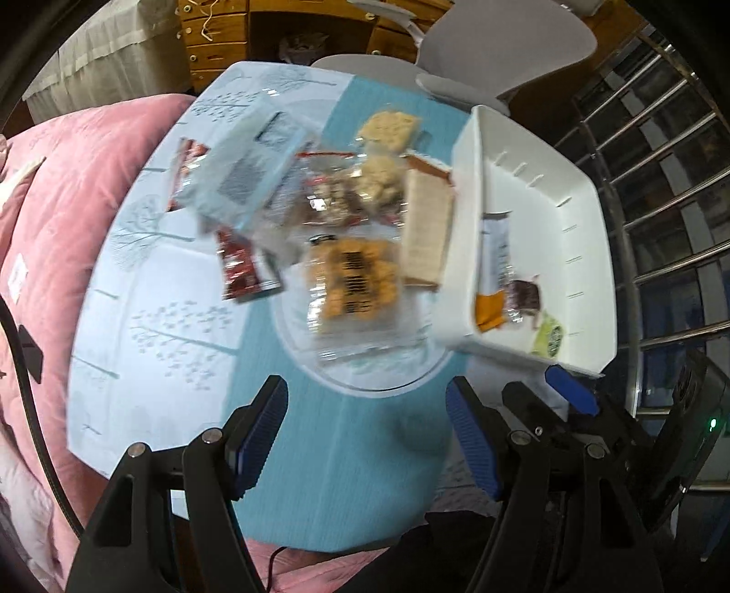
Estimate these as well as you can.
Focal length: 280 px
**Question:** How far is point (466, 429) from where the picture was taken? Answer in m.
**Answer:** roughly 0.088m

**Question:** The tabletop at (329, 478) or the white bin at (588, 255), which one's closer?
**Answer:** the tabletop

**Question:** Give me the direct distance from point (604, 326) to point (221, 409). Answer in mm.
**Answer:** roughly 463mm

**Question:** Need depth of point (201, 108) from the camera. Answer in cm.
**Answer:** roughly 29.0cm

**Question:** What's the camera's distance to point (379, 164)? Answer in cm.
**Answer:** roughly 27.9cm

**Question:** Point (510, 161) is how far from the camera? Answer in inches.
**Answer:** roughly 14.0in

